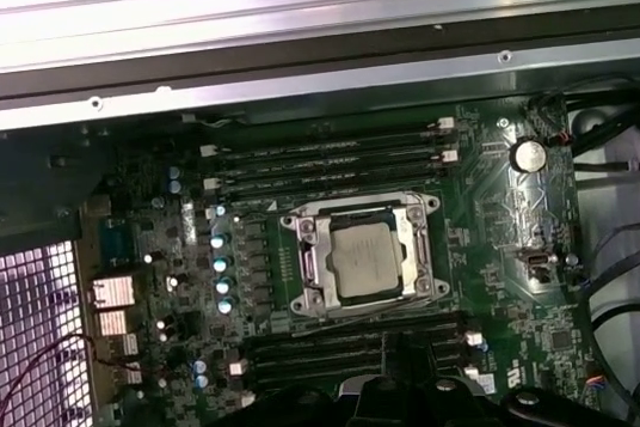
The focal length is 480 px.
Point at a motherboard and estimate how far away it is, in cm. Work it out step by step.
Location: (269, 250)
Edges: (95, 281), (576, 244)
Size in pixels = √((576 − 95)² + (281 − 244)²) = 482 px
True size ≈ 30.1 cm
Distance = focal length × true size ÷ size in pixels = 480 × 30.1 ÷ 482 = 30.0 cm
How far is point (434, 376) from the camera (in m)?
0.119
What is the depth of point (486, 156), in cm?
31.2
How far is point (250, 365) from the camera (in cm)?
30.0
